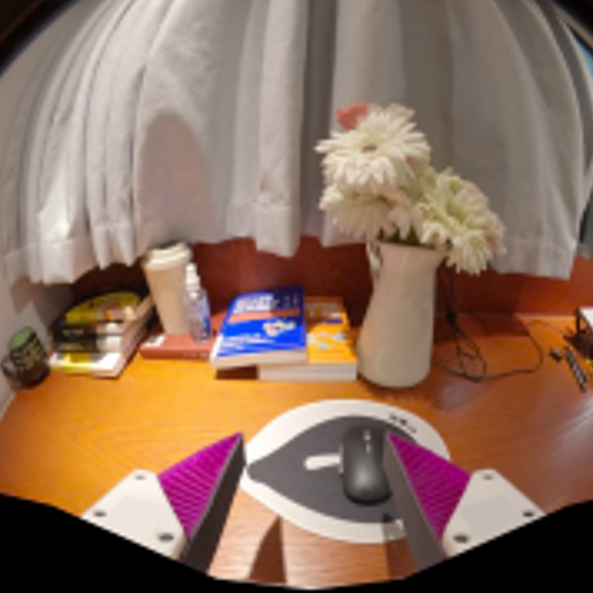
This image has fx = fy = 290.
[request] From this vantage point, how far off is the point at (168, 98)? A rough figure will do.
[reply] about 31 cm
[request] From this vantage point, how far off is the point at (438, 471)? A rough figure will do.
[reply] about 10 cm
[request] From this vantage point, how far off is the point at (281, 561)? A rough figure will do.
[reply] about 19 cm
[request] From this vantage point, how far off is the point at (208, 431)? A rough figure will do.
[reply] about 34 cm
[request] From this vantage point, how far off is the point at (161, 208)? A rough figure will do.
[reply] about 42 cm
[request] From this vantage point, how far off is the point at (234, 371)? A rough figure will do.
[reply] about 45 cm
